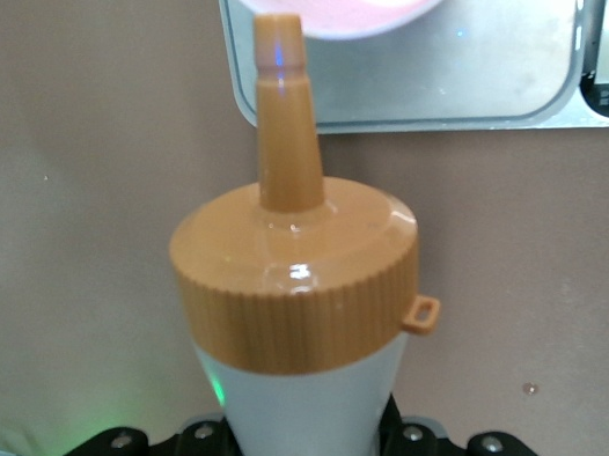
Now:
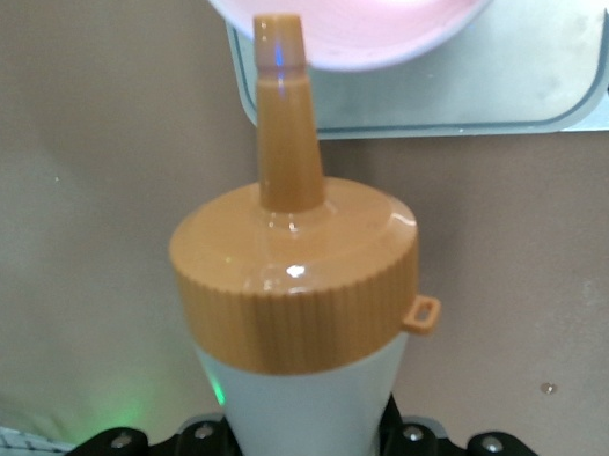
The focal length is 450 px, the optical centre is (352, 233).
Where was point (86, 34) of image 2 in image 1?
[83, 34]
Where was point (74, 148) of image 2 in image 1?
[65, 147]
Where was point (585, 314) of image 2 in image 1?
[564, 311]
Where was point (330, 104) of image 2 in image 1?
[320, 99]
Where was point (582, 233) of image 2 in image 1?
[560, 230]
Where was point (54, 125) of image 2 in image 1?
[47, 124]
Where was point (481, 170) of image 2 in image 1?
[463, 169]
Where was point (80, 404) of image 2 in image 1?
[55, 416]
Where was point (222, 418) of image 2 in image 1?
on the gripper
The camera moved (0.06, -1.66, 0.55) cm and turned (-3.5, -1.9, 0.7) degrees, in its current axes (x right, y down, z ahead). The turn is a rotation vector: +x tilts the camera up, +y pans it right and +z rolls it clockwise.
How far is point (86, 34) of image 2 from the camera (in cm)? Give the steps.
Match in image 1: (83, 34)
Lens distortion: small
Without the rotation = (83, 34) rotated by (3.5, 1.9, -0.7) degrees = (93, 8)
Shift in y = 8 − 34 = -26 px
Pixels from centre = 8 − 233 = -225 px
Depth = (focal length × move down − pixels from centre × move ahead) / shift = (450 × (-1.66) − (-225) × 0.55) / (-26) = (-747 − (-123.75)) / (-26) = -623.25 / (-26) = 24.0 cm
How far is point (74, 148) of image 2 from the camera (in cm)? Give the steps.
Match in image 1: (65, 147)
Lens distortion: small
Without the rotation = (65, 147) rotated by (3.5, 1.9, -0.7) degrees = (81, 124)
Shift in y = 124 − 148 = -24 px
Pixels from centre = 124 − 233 = -109 px
Depth = (focal length × move down − pixels from centre × move ahead) / shift = (450 × (-1.66) − (-109) × 0.55) / (-24) = (-747 − (-59.95)) / (-24) = -687.05 / (-24) = 28.6 cm
